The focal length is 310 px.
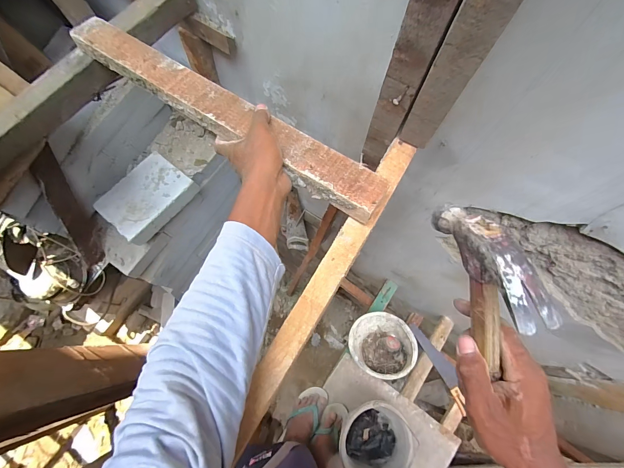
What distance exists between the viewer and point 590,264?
606mm

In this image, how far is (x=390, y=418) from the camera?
3.580 ft

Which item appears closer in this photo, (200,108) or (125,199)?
(200,108)

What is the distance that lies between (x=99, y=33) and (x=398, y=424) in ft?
4.316

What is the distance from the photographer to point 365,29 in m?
0.461

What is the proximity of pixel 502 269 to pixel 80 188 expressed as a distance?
1185mm

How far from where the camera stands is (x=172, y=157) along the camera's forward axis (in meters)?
1.171

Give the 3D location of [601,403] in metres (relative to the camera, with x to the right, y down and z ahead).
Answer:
(1.050, 0.617, 1.133)

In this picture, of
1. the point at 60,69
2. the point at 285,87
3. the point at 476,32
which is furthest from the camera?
the point at 285,87

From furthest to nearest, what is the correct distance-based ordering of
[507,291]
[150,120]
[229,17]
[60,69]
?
1. [150,120]
2. [229,17]
3. [60,69]
4. [507,291]

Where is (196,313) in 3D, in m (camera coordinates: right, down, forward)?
(-0.106, 0.072, 0.275)

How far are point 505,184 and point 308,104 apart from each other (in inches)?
17.20

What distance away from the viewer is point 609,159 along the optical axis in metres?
0.420

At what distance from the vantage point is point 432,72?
339 millimetres

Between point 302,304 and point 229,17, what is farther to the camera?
point 229,17

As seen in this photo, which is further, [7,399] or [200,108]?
[7,399]

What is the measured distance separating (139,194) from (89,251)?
0.293m

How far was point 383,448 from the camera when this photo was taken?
1071mm

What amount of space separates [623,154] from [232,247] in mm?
502

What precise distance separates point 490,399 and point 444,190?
0.488 m

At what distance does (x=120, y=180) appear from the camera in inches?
41.93

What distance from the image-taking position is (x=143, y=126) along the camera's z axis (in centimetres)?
112.1

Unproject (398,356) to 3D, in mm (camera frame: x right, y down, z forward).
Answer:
(341, 484, 1213)
